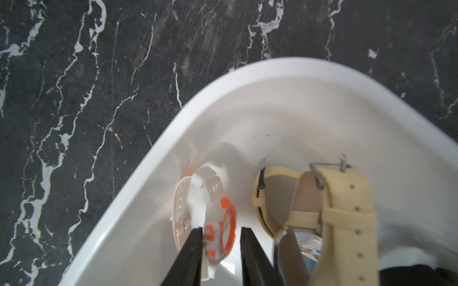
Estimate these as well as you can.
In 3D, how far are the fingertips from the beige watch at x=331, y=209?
6.0 centimeters.
